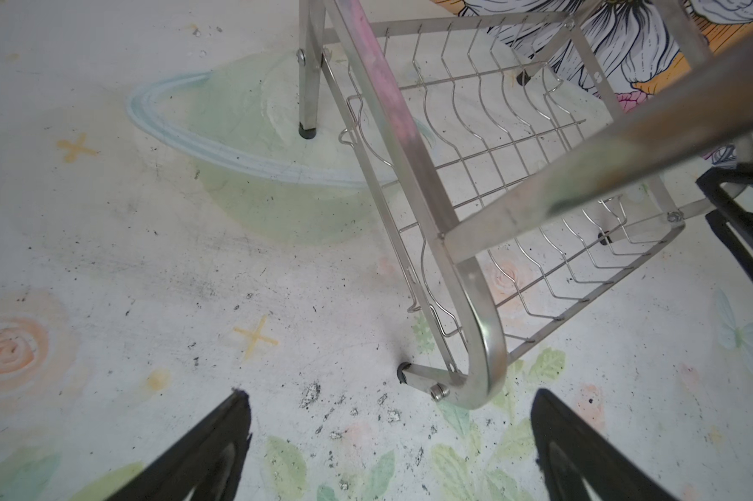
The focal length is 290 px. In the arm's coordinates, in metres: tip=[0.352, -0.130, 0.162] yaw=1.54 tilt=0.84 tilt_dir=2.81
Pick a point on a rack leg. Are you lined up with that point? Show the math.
Rack leg: pixel (311, 20)
Going straight down, the gripper lands at: (330, 374)
Gap right in the picture ≈ -0.040 m
Gap up in the picture ≈ 0.198 m
Picture right, in the arm's axes = (cos(yaw), sin(yaw)) = (cos(1.54), sin(1.54)) = (0.031, 1.000)
Picture up, in the arm's axes = (-sin(yaw), cos(yaw)) = (-1.000, 0.031)
Move = gap right × picture right + gap up × picture up = -0.040 × (0.031, 1.000) + 0.198 × (-1.000, 0.031) = (-0.199, -0.034) m
New position = tip + move = (0.352, -0.130) + (-0.199, -0.034) = (0.153, -0.164) m
Length of the move = √((-0.199)² + (-0.034)²) = 0.202 m
Lined up (within 0.02 m)? 0.202 ≥ 0.02, so no
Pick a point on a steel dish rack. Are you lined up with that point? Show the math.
Steel dish rack: pixel (444, 105)
Going straight down, the gripper lands at: (330, 374)
Gap right in the picture ≈ 0.114 m
Gap up in the picture ≈ 0.274 m
Picture right, in the arm's axes = (cos(yaw), sin(yaw)) = (cos(1.54), sin(1.54)) = (0.031, 1.000)
Picture up, in the arm's axes = (-sin(yaw), cos(yaw)) = (-1.000, 0.031)
Move = gap right × picture right + gap up × picture up = 0.114 × (0.031, 1.000) + 0.274 × (-1.000, 0.031) = (-0.270, 0.122) m
New position = tip + move = (0.352, -0.130) + (-0.270, 0.122) = (0.082, -0.008) m
Length of the move = √((-0.270)² + 0.122²) = 0.296 m
Lined up (within 0.02 m)? 0.296 ≥ 0.02, so no
